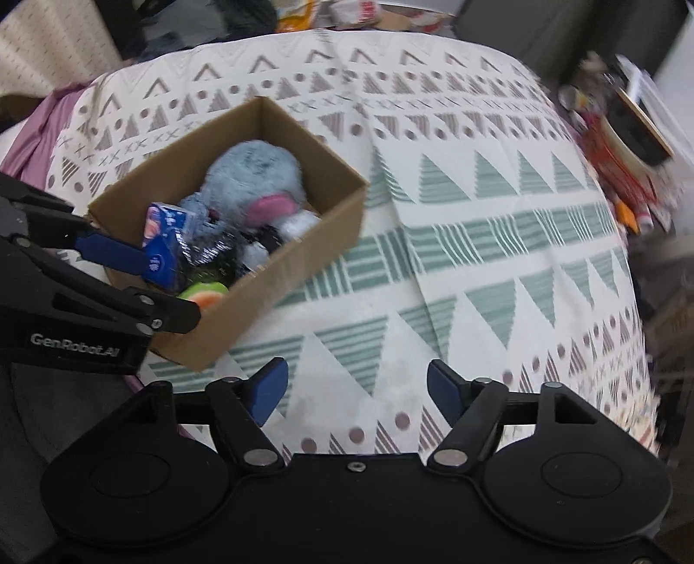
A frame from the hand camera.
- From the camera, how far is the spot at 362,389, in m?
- 0.302 metres.
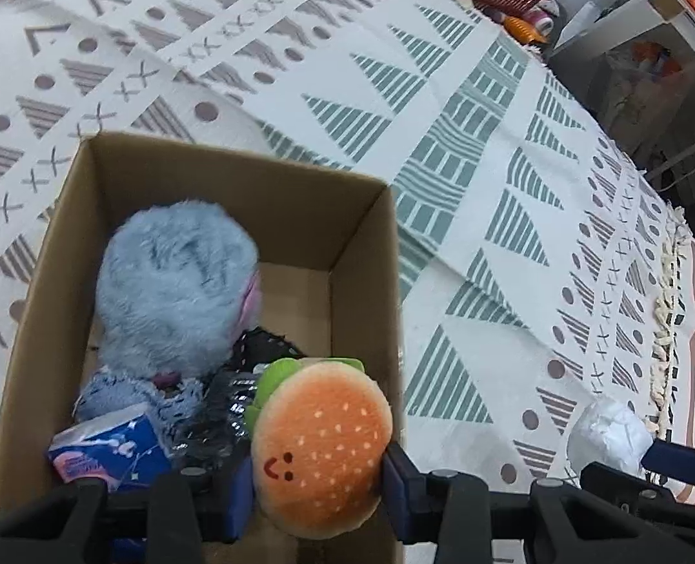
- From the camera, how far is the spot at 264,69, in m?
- 0.386 metres.
